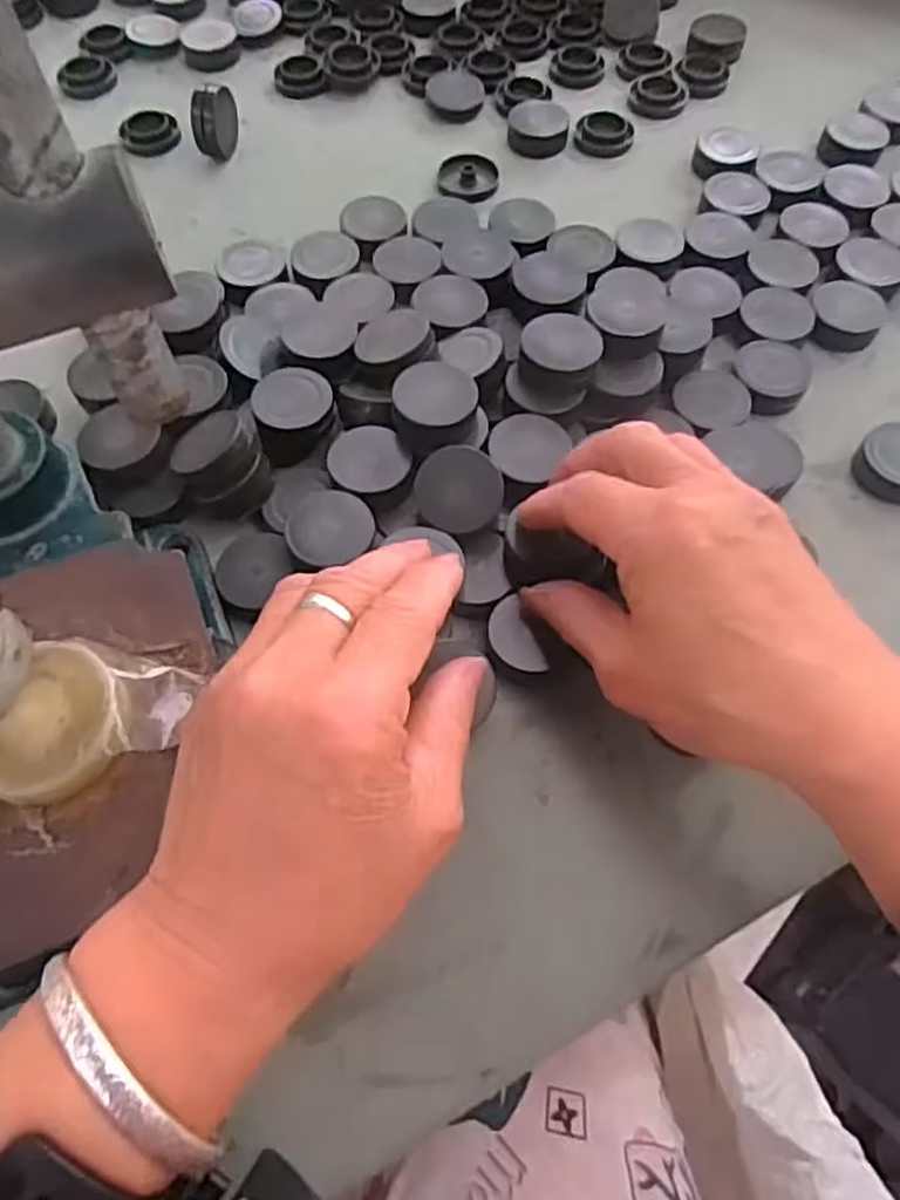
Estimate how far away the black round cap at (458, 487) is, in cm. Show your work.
Opposite edges: (458, 445), (458, 540)
Physical size ~ 3.6 cm
Size in the image = 540 - 445 = 95 px
Focal length ~ 780 px
Distance from the camera = focal length * physical size / size in the image = 780 * 3.6 / 95 = 29.6 cm
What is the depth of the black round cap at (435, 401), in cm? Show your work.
Opposite edges: (430, 361), (430, 453)
Physical size ~ 3.6 cm
Size in the image = 453 - 361 = 92 px
Distance from the camera = focal length * physical size / size in the image = 780 * 3.6 / 92 = 30.5 cm
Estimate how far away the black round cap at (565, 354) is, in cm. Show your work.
Opposite edges: (518, 353), (603, 353)
Physical size ~ 3.5 cm
Size in the image = 603 - 518 = 85 px
Distance from the camera = focal length * physical size / size in the image = 780 * 3.5 / 85 = 32.1 cm
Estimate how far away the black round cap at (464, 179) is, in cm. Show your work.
Opposite edges: (436, 179), (499, 178)
Physical size ~ 3.3 cm
Size in the image = sqrt((499 - 436)**2 + (179 - 178)**2) = 63 px
Distance from the camera = focal length * physical size / size in the image = 780 * 3.3 / 63 = 40.9 cm
